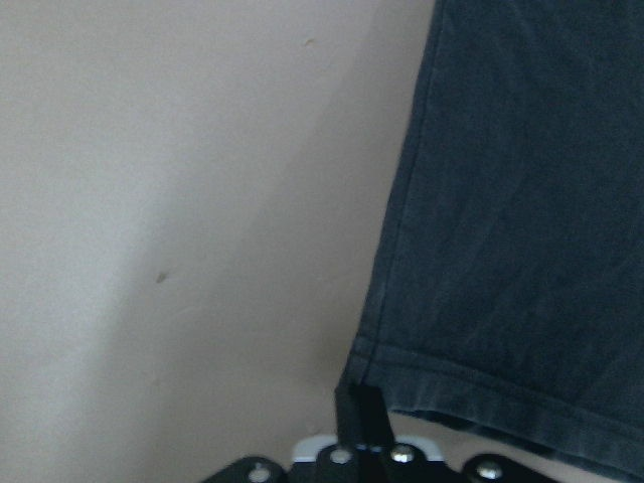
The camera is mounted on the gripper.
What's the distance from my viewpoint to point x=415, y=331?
About 16.6 centimeters from the camera.
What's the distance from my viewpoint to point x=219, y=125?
About 17.8 centimeters from the camera.
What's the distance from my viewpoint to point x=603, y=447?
About 17.6 centimeters from the camera.
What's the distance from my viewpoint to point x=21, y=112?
About 16.4 centimeters from the camera.
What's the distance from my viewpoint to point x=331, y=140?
About 18.0 centimeters from the camera.
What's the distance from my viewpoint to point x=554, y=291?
About 18.1 centimeters from the camera.
